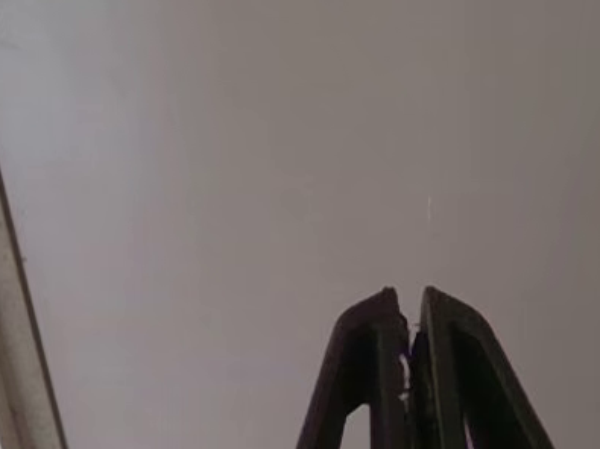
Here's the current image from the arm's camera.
In this picture, how far from the camera is the surface at 441,125?
a) 114.9 centimetres b) 59.7 centimetres c) 31.0 centimetres
Answer:
b
From the camera, how far is the surface at 255,411?
a) 71.2 centimetres b) 151.3 centimetres
Answer:
a
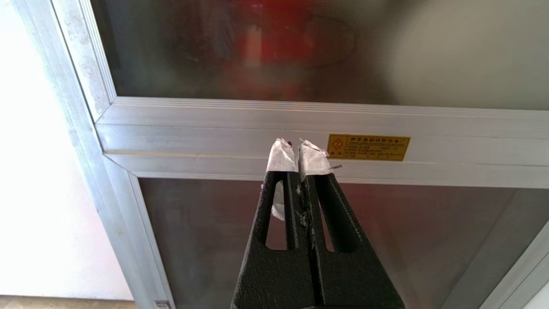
In this picture, how far from the camera is the surface at 171,194?
a) 42.1 centimetres b) 22.2 centimetres c) 6.1 centimetres d) 11.7 centimetres
Answer:
a
From the camera, how far is the surface at 170,224?
a) 45.6 centimetres b) 20.9 centimetres c) 9.6 centimetres
Answer:
a
